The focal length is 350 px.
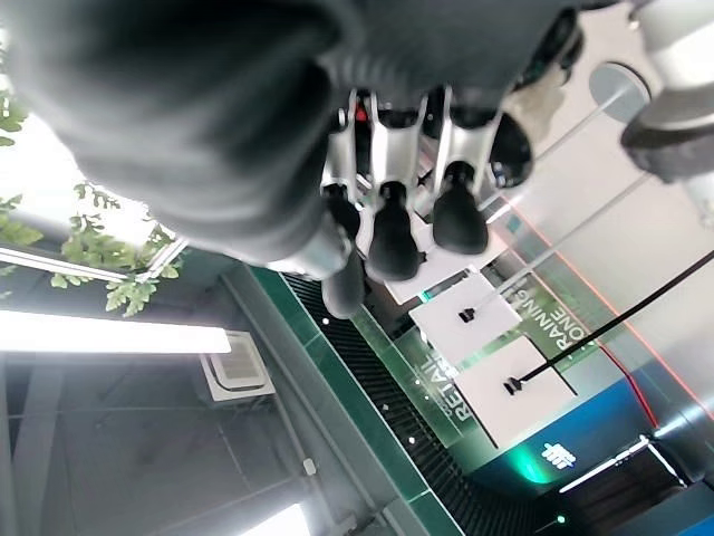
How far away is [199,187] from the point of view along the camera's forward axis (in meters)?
0.063

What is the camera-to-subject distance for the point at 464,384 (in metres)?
1.199

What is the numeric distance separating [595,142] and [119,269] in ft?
7.533

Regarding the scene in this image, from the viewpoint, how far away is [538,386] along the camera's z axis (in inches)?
42.52

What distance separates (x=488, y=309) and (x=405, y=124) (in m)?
1.295

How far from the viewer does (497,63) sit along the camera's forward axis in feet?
0.276

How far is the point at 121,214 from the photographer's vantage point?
3.371ft

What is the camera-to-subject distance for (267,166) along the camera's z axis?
2.50 inches

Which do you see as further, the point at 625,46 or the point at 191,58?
the point at 625,46

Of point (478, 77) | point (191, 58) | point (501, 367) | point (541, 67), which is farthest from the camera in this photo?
point (501, 367)

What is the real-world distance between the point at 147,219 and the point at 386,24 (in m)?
1.216

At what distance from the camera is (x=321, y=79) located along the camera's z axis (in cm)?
6.6

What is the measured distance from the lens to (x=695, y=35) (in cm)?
17.4

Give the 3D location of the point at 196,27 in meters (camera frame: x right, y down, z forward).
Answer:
(-0.020, -0.035, 0.048)

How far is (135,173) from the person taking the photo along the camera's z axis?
62 mm

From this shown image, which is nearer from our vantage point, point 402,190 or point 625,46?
point 402,190

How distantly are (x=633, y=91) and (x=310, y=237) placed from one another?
6.551ft

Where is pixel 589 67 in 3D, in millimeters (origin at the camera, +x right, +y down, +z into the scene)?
(1116, -991, 1613)

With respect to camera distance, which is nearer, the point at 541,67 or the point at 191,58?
the point at 191,58

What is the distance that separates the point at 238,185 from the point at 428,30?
0.050 m

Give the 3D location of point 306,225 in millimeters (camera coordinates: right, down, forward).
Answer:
(-8, -14, 81)

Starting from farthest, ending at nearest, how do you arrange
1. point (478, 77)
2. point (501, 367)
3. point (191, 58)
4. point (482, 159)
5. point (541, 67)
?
point (501, 367), point (541, 67), point (482, 159), point (478, 77), point (191, 58)

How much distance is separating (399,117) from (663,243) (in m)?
2.706
